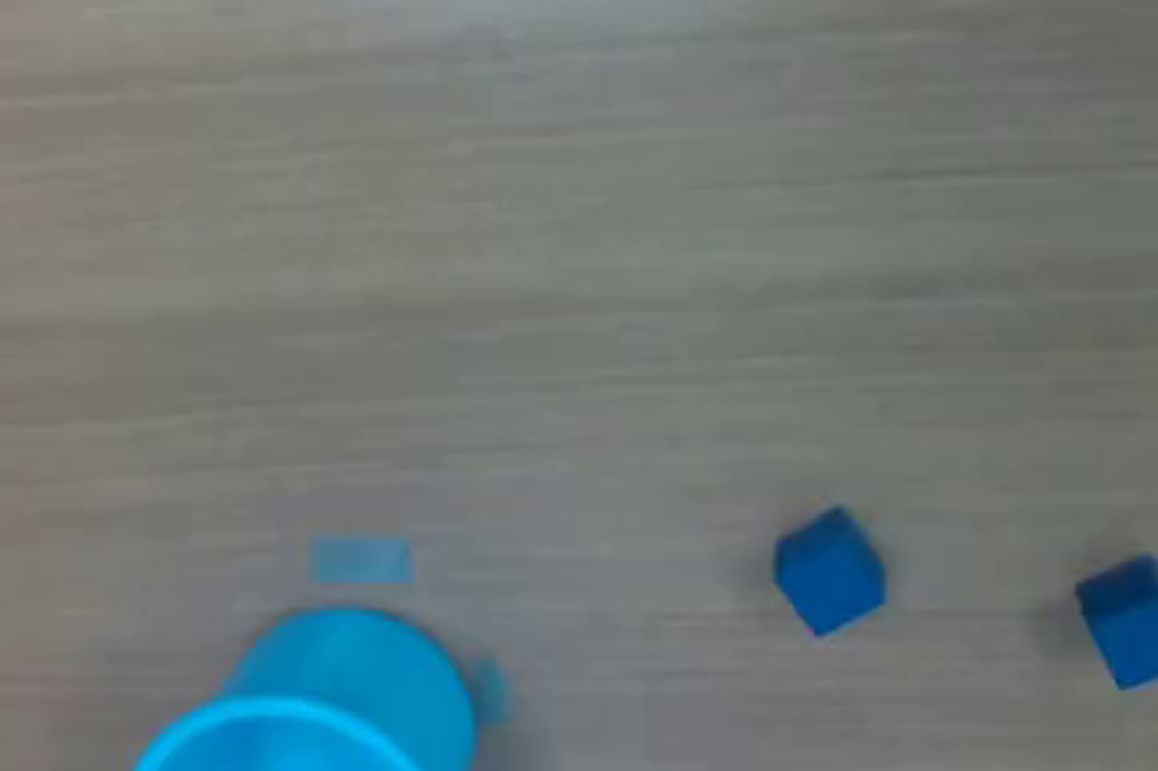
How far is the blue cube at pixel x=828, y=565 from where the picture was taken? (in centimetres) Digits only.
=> 49.6
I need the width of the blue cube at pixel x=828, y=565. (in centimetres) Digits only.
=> 3.0
